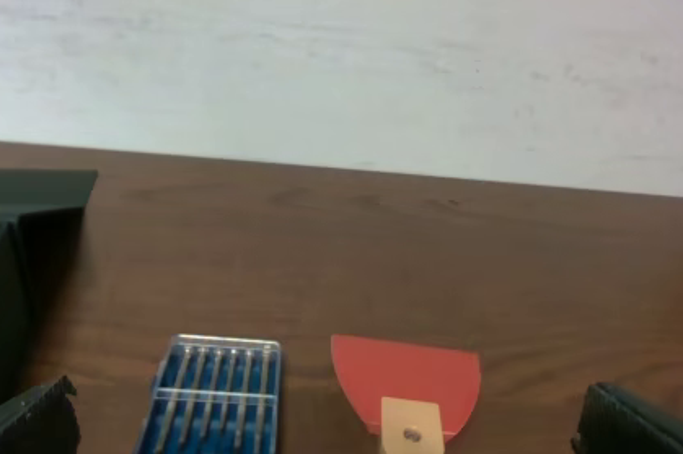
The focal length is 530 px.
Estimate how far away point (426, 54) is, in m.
0.559
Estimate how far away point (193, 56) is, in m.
0.549
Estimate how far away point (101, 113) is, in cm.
57.6
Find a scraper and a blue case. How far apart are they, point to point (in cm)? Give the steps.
Scraper: pixel (408, 407), depth ≈ 30.0 cm
Blue case: pixel (206, 430), depth ≈ 28.6 cm
Offset in the image plane ≈ 11.2 cm
Depth offset = 30.0 - 28.6 = 1.4 cm
Distance = √(offset in the image plane² + depth offset²) = √(11.2² + 1.4²) = 11.3 cm
